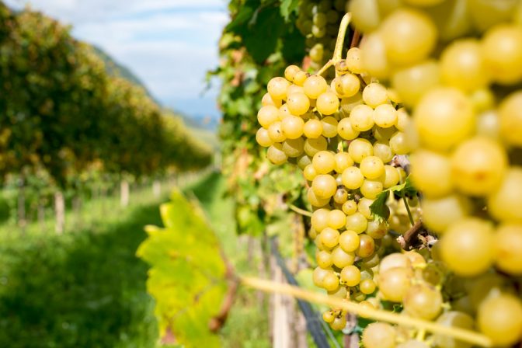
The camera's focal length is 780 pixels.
Prompt: what is distance between the grape bunch at (x=342, y=174) and the vine leaf at (x=385, y=194)
No need to be exact.
Response: 3 cm

Prompt: Along the viewing direction, how far away is the vine leaf at (x=385, y=194)? No need to be exact.
Response: 51 cm

Prompt: From where this photo was taken, how far away is the grape bunch at (x=342, y=174)? No need to be exact.
Response: 51 cm

Prompt: Camera distance of the grape stem at (x=338, y=43)? No need to be exact.
Response: 51 cm

Prompt: Do you think the point at (x=207, y=287) or the point at (x=328, y=175) is closer to the camera?
Response: the point at (x=207, y=287)

